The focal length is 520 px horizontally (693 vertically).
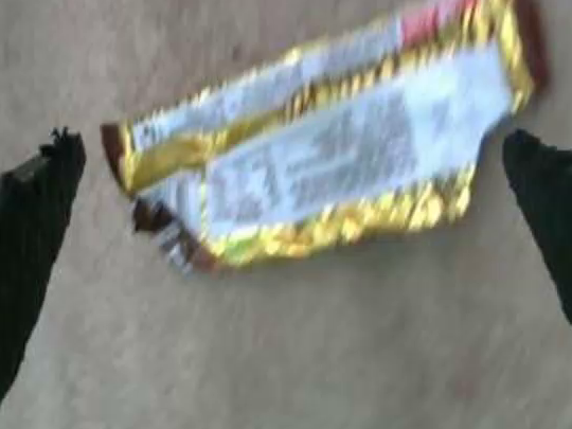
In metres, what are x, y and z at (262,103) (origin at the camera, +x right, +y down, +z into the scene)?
(-0.012, -0.041, 0.250)

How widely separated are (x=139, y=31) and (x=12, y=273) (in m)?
0.236

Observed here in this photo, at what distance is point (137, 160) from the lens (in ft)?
0.891

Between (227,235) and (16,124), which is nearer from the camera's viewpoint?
(227,235)

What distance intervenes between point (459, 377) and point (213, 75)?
0.164 meters

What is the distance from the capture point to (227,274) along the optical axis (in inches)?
10.55

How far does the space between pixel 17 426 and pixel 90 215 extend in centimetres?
11.4

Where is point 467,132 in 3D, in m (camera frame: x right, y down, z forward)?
(0.073, -0.025, 0.212)

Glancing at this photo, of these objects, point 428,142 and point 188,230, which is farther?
point 188,230

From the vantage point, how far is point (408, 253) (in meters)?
0.232

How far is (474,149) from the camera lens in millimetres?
211

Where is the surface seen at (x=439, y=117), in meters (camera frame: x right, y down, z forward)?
(0.063, -0.031, 0.217)

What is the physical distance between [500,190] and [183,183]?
0.485 ft

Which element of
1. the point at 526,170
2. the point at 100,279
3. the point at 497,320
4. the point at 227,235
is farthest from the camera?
the point at 100,279

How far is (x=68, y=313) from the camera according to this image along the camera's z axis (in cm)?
31.1

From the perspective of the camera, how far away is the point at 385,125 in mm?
225

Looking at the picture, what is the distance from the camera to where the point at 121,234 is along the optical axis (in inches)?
11.71

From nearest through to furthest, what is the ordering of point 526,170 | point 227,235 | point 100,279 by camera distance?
point 526,170
point 227,235
point 100,279

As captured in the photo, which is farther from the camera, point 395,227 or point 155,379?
point 155,379

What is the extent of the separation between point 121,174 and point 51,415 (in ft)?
0.420

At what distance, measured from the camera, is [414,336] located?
0.751 ft

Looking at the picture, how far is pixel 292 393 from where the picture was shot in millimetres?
250

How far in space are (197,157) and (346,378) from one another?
0.108m
